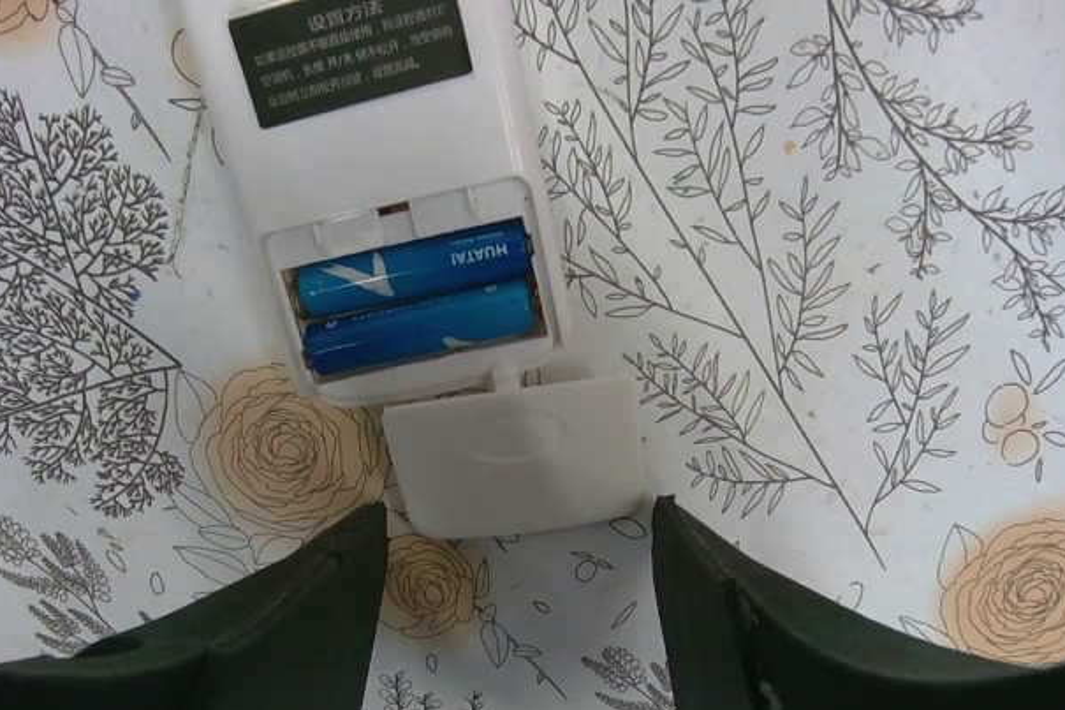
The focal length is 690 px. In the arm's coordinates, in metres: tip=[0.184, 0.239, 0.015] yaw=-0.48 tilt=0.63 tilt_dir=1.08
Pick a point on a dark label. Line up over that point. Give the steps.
Dark label: at (315, 57)
Going straight down, the gripper lands at: (518, 519)
Error right in the picture: about -0.033 m
Error up in the picture: about 0.087 m
Picture right, in the arm's axes = (cos(yaw), sin(yaw)) = (cos(-0.48), sin(-0.48)) = (0.887, -0.462)
Picture up, in the arm's axes = (-sin(yaw), cos(yaw)) = (0.462, 0.887)
Move = error right * picture right + error up * picture up = -0.033 * (0.887, -0.462) + 0.087 * (0.462, 0.887) = (0.011, 0.092) m
Goal = tip + move = (0.184, 0.239) + (0.011, 0.092) = (0.195, 0.331) m
Distance to move = sqrt(0.011^2 + 0.092^2) = 0.093 m
Lined up before the move (within 0.02 m)? 0.093 >= 0.02, so no
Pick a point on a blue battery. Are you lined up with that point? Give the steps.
Blue battery: at (451, 263)
Going straight down, the gripper lands at: (518, 519)
Error right in the picture: about -0.011 m
Error up in the picture: about 0.054 m
Picture right, in the arm's axes = (cos(yaw), sin(yaw)) = (cos(-0.48), sin(-0.48)) = (0.887, -0.462)
Picture up, in the arm's axes = (-sin(yaw), cos(yaw)) = (0.462, 0.887)
Move = error right * picture right + error up * picture up = -0.011 * (0.887, -0.462) + 0.054 * (0.462, 0.887) = (0.015, 0.053) m
Goal = tip + move = (0.184, 0.239) + (0.015, 0.053) = (0.199, 0.292) m
Distance to move = sqrt(0.015^2 + 0.053^2) = 0.055 m
Lined up (within 0.02 m)? 0.055 >= 0.02, so no
